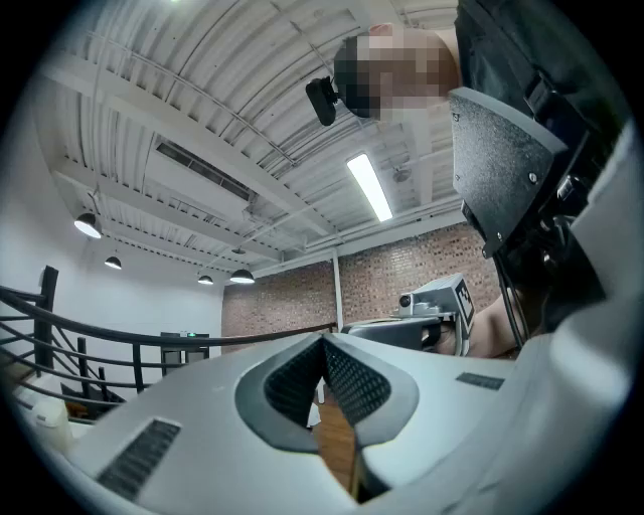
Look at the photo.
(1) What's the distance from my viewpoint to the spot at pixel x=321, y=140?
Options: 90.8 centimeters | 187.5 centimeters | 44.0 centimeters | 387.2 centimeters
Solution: 187.5 centimeters
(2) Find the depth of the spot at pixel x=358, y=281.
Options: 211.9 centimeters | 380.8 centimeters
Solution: 380.8 centimeters
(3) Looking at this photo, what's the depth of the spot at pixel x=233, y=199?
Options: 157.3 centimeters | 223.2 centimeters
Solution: 223.2 centimeters
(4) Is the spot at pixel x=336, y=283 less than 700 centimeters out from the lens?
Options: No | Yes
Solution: Yes
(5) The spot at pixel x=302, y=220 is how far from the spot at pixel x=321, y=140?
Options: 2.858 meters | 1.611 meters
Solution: 1.611 meters
